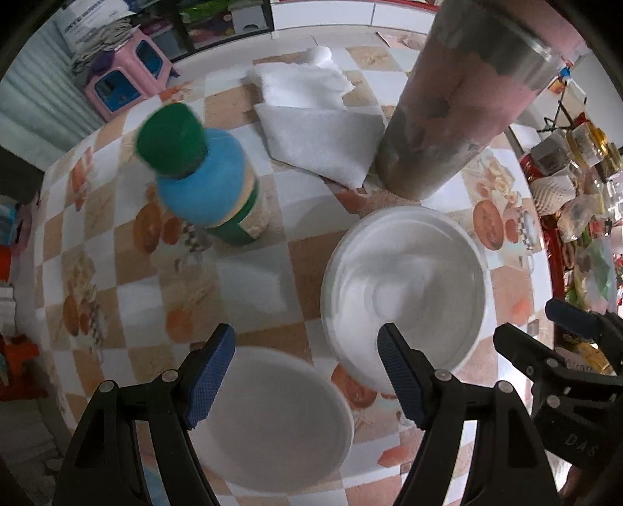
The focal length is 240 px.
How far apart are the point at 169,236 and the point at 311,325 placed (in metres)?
0.153

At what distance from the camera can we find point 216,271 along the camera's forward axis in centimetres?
19.4

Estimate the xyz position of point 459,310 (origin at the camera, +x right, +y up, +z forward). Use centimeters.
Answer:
(12.5, -3.6, 16.3)

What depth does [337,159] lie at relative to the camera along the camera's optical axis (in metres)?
0.181

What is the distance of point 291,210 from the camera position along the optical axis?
7.79 inches

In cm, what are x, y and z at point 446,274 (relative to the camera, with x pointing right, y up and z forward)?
(11.7, -0.7, 17.6)

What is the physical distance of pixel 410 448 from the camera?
6.76 inches

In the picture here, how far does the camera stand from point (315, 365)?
0.606ft

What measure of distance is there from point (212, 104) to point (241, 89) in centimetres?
3.7

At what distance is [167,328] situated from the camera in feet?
0.621

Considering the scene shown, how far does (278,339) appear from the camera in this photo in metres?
0.187

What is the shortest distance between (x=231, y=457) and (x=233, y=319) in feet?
0.413

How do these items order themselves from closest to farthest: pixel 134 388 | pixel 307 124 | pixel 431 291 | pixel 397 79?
1. pixel 134 388
2. pixel 307 124
3. pixel 431 291
4. pixel 397 79

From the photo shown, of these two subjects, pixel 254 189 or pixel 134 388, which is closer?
pixel 134 388

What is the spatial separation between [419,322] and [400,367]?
11.9 centimetres

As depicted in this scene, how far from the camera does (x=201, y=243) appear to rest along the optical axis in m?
0.197

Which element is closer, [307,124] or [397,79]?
[307,124]

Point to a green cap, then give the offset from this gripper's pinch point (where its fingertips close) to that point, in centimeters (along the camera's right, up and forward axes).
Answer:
(171,140), offset (-5.1, 8.2, -5.9)
